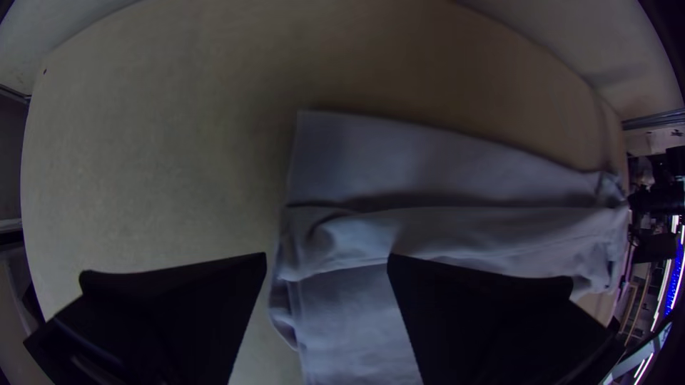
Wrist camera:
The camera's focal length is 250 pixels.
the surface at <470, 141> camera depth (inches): 5.8
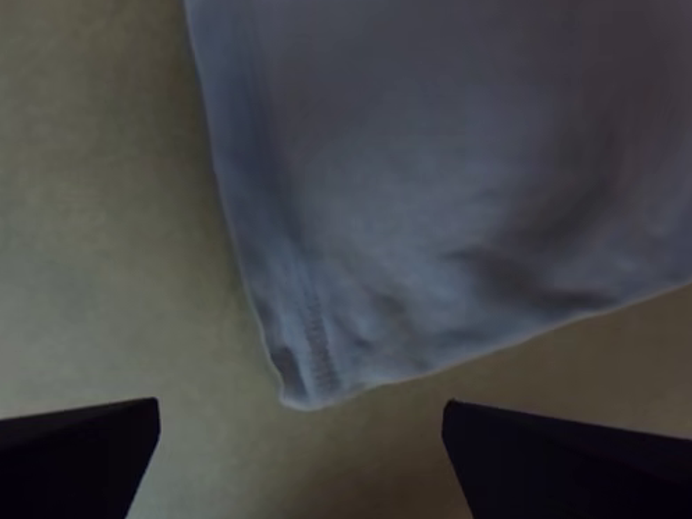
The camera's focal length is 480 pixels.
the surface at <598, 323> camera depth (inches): 6.4
